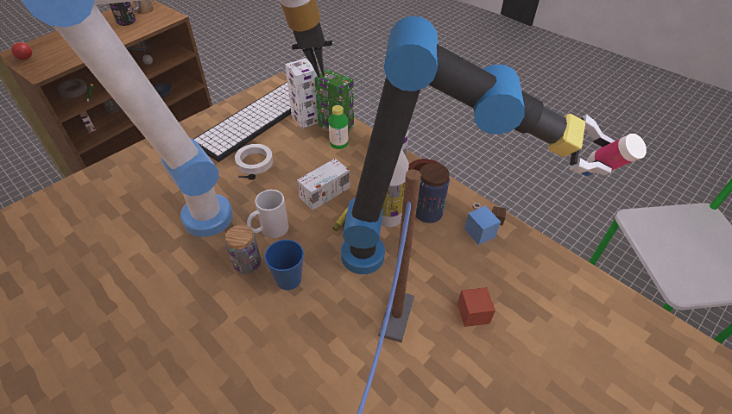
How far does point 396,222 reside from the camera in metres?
1.22

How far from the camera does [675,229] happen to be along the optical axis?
1.80 m

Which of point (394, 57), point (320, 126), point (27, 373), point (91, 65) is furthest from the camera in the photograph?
point (320, 126)

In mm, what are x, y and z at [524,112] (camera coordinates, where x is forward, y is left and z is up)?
(764, -254, 152)

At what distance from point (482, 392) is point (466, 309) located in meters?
0.17

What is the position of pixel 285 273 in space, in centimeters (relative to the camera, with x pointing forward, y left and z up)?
(103.0, 17.5, -14.5)

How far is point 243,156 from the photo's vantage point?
54.94 inches

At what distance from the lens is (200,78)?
2.31 meters

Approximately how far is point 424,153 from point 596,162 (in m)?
1.95

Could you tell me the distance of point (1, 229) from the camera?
120.7 centimetres

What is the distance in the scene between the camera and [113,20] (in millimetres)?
2050

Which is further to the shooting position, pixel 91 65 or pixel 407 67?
pixel 91 65

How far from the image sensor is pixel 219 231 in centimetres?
120.2

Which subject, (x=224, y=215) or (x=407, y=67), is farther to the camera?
(x=224, y=215)

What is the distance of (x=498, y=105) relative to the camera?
760 mm

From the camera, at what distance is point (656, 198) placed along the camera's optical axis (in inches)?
100.17

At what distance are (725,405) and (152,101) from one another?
1.26 meters

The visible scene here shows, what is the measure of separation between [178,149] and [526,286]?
839mm

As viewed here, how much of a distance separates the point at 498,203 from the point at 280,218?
1624 millimetres

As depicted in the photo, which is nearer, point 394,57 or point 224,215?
point 394,57

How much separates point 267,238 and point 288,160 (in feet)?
0.95

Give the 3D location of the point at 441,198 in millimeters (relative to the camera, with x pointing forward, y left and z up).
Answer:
(1172, -186, 20)

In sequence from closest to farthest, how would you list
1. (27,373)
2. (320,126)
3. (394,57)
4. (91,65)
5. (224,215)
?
(394,57), (91,65), (27,373), (224,215), (320,126)
